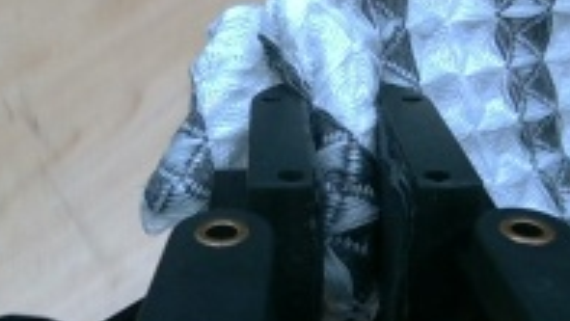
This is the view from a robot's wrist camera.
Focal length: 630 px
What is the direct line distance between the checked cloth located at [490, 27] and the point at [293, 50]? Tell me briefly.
Just about 4.1 cm.

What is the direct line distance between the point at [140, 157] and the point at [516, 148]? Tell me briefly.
Just about 18.0 cm.

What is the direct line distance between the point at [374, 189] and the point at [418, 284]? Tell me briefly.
Just about 2.0 cm.

